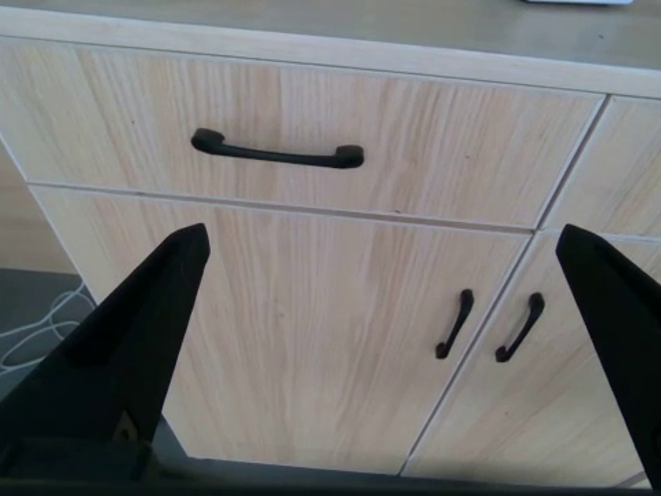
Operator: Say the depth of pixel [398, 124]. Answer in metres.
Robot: around 0.306 m
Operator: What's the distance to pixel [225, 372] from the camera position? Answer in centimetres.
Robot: around 62.3 cm
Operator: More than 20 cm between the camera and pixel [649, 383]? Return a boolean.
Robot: false
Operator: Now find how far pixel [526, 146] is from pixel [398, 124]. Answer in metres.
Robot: around 0.089 m
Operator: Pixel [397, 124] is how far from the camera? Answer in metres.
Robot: around 0.306 m
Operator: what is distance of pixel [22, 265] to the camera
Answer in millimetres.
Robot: around 1360 mm
